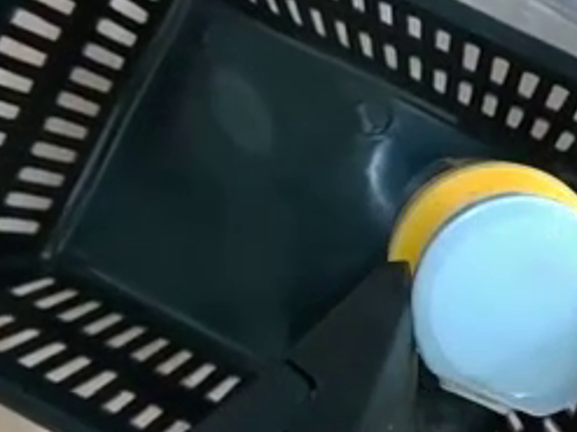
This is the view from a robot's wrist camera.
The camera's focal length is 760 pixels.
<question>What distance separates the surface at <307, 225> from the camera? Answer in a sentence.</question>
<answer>The camera sees the surface at <307, 225> at a depth of 207 millimeters.</answer>
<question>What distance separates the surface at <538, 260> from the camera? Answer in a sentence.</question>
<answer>The camera sees the surface at <538, 260> at a depth of 88 millimeters.</answer>
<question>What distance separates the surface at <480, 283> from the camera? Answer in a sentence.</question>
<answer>The camera sees the surface at <480, 283> at a depth of 89 millimeters.</answer>
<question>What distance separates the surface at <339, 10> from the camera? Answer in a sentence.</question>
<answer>The camera sees the surface at <339, 10> at a depth of 176 millimeters.</answer>
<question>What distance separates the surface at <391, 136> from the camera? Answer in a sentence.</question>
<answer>The camera sees the surface at <391, 136> at a depth of 202 millimeters.</answer>
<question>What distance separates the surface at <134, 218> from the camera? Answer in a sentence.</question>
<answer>The camera sees the surface at <134, 218> at a depth of 219 millimeters.</answer>
